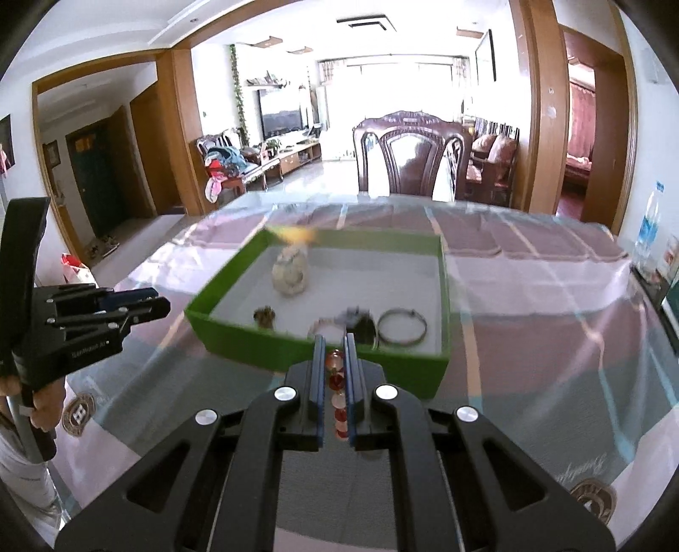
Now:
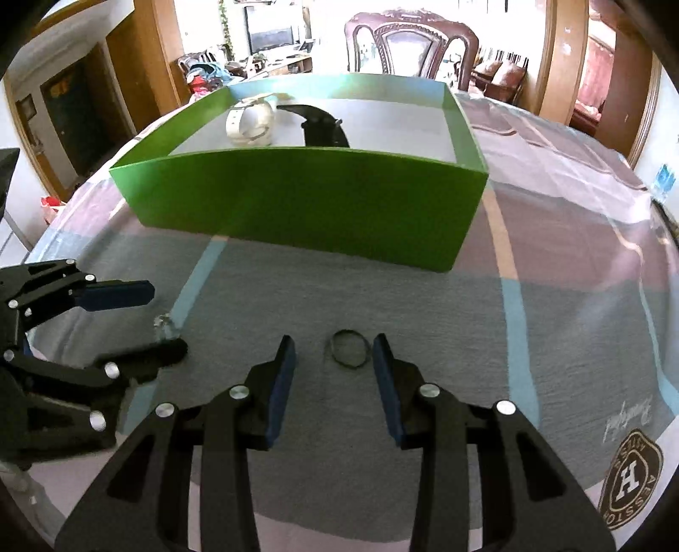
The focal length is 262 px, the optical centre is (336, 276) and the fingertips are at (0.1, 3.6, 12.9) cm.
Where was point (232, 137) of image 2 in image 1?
[276, 283]
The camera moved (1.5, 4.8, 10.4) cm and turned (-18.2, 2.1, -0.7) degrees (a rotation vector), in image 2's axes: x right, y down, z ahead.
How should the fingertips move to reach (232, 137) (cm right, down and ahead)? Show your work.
In image 1: (276, 283)
Lens distortion: too large to triangulate
Depth by eye ≈ 23.5 cm
Right of the camera ≈ -11.0 cm
Down from the camera ≈ -14.8 cm
From the fingertips = (right, down, depth) - fingertips = (-11.0, -14.8, 23.5) - (0.1, 3.6, 12.9) = (-11.1, -18.4, 10.6) cm
Between the fingers? no
